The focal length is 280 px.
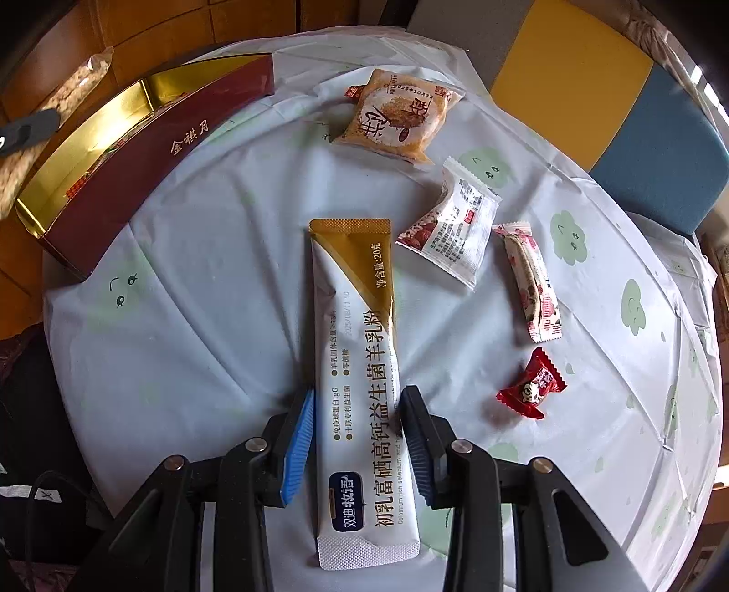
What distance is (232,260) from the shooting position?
139mm

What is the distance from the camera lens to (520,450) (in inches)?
4.59

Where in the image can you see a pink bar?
(531, 292)

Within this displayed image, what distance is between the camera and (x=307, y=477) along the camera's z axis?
0.105m

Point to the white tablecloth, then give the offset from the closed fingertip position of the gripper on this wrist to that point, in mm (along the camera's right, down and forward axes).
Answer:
(205, 319), offset (-77, -36, -4)

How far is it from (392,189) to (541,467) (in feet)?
0.561

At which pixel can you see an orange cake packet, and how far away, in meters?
[399, 121], 0.157 meters

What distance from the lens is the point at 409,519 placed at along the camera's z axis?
9.5 cm

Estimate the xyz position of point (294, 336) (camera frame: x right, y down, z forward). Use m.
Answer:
(-0.030, 0.008, 0.128)

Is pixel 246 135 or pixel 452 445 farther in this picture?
pixel 246 135

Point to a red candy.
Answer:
(531, 387)

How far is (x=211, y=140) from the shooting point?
185mm

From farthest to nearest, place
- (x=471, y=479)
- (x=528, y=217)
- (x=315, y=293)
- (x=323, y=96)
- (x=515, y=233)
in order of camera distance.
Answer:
(x=323, y=96) > (x=528, y=217) > (x=515, y=233) > (x=315, y=293) > (x=471, y=479)

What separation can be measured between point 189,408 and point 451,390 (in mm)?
125

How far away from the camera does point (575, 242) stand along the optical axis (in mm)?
176

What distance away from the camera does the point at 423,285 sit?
145mm

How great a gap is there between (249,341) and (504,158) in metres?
0.257

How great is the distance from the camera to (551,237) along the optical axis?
174mm

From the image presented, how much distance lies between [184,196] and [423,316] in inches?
6.97

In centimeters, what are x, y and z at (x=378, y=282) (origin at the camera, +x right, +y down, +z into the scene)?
(0.9, -1.7, 13.0)

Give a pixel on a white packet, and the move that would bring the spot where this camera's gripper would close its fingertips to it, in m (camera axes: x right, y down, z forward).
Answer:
[451,228], offset (0.051, -0.086, 0.015)

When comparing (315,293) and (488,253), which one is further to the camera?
(488,253)
